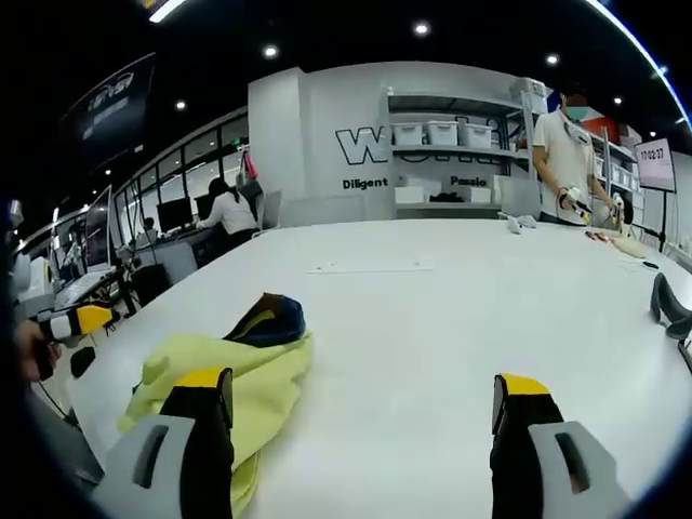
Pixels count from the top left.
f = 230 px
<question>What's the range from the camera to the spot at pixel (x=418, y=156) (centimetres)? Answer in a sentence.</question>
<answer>Looking through the camera, the spot at pixel (x=418, y=156) is about 238.9 cm away.</answer>
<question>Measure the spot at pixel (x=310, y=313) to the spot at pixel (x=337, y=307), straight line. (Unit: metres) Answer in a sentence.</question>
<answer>Measured point to point, the spot at pixel (x=310, y=313) and the spot at pixel (x=337, y=307) are 0.046 m apart.</answer>
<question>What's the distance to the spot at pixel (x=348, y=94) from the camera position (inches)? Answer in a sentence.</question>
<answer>From where the picture was taken, the spot at pixel (x=348, y=94) is about 86.9 in away.</answer>
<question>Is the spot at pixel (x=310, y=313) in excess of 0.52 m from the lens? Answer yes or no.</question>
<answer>No</answer>
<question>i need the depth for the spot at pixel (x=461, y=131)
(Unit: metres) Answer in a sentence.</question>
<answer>Relative to the camera, the spot at pixel (x=461, y=131) sits at a depth of 1.808 m.</answer>
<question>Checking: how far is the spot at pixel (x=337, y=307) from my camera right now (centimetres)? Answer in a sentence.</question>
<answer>From where the picture was taken, the spot at pixel (x=337, y=307) is about 37.7 cm away.</answer>
